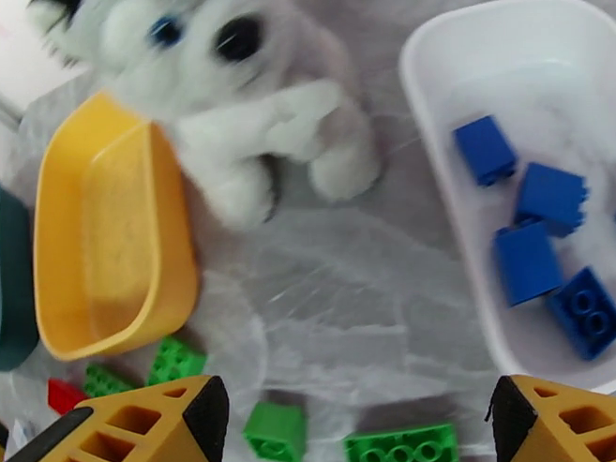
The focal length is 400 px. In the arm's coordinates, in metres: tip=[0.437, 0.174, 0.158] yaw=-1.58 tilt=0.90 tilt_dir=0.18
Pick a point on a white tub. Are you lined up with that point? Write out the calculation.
White tub: pixel (440, 56)
Spot straight below the gripper: (418, 376)
Gap right in the picture: about 0.034 m
Gap up in the picture: about 0.202 m
Picture right, in the arm's axes = (cos(yaw), sin(yaw)) = (cos(-1.58), sin(-1.58)) = (-0.009, -1.000)
Picture up, in the arm's axes = (-sin(yaw), cos(yaw)) = (1.000, -0.009)
Move = gap right * picture right + gap up * picture up = 0.034 * (-0.009, -1.000) + 0.202 * (1.000, -0.009) = (0.202, -0.036) m
Target = tip + move = (0.437, 0.174) + (0.202, -0.036) = (0.639, 0.138) m
Distance to move = sqrt(0.202^2 + (-0.036)^2) = 0.205 m
Lined up (within 0.02 m)? 0.205 >= 0.02, so no
